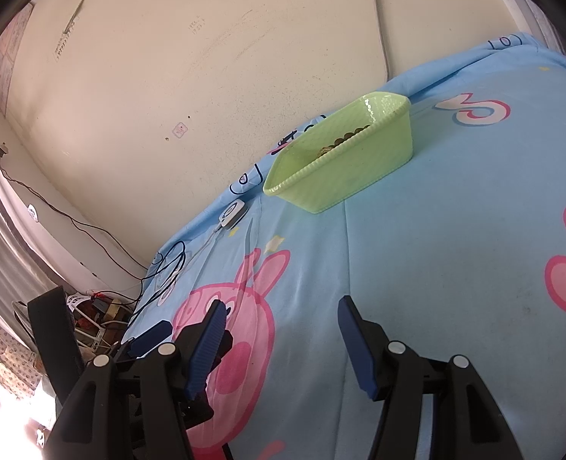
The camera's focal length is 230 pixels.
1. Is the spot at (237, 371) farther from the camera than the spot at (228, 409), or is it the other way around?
the spot at (237, 371)
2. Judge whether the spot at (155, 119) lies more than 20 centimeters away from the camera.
yes
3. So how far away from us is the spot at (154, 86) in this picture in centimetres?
35.8 centimeters
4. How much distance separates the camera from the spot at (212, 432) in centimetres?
12.2 centimeters
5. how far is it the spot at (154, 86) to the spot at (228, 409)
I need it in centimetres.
53.2 centimeters
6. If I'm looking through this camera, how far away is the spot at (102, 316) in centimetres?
63.4 centimeters
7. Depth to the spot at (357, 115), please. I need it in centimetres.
29.8 centimeters
